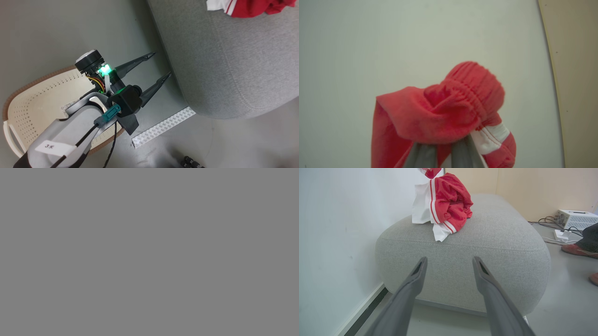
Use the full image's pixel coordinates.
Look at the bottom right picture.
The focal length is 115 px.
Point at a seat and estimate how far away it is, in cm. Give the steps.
Location: (485, 237)
Edges: (375, 252), (550, 256)
Size in pixels = √((550 − 375)² + (256 − 252)²) = 175 px
Actual size ≈ 51.0 cm
Distance from the camera = focal length × actual size ÷ size in pixels = 115 × 51.0 ÷ 175 = 33.5 cm
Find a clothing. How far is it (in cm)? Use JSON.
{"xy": [448, 203], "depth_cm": 32.6}
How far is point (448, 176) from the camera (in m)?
0.314
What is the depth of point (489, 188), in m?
1.184
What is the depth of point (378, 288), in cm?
50.8
